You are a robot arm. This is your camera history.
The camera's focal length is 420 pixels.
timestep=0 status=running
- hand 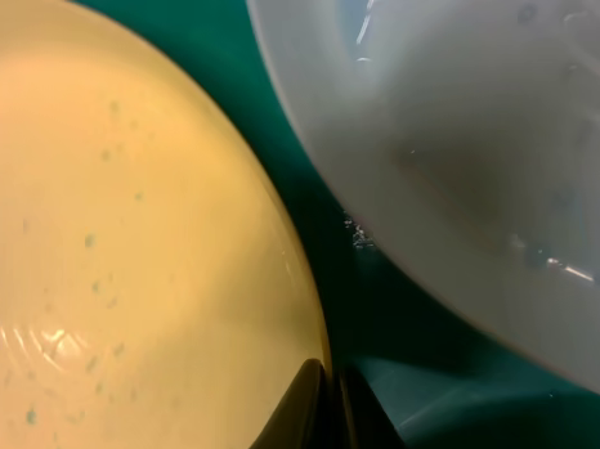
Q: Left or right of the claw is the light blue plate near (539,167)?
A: The answer is right.
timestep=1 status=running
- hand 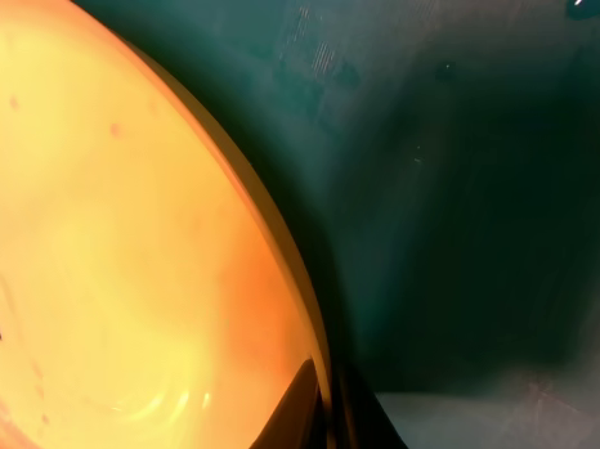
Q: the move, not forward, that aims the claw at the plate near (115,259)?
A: Roughly 57 mm left and 18 mm up.
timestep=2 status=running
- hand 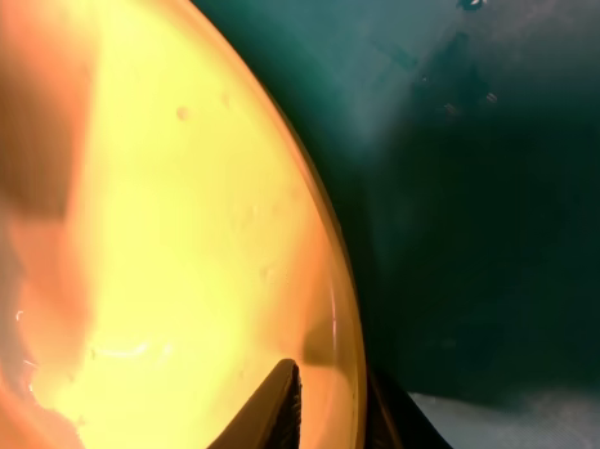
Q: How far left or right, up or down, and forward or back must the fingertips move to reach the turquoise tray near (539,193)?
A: The move is 41 mm right, 44 mm up and 4 mm forward.
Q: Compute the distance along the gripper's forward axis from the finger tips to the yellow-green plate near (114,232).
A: Estimated 34 mm.
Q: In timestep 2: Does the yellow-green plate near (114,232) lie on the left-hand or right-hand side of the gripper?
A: From what I can see, left.
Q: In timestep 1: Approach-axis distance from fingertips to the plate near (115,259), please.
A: I'd say 25 mm.
